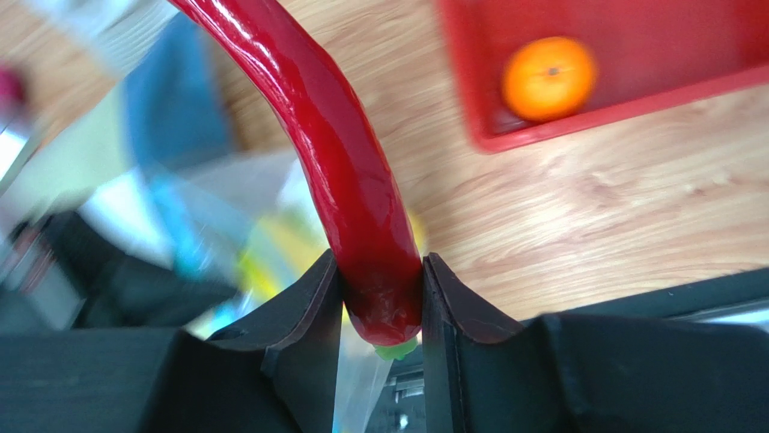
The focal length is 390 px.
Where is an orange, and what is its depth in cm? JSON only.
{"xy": [551, 70], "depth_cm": 32.7}
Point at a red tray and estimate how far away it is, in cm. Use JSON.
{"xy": [679, 49], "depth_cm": 35.7}
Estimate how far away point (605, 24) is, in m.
0.372
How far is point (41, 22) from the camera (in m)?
0.586
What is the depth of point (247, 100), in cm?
49.8
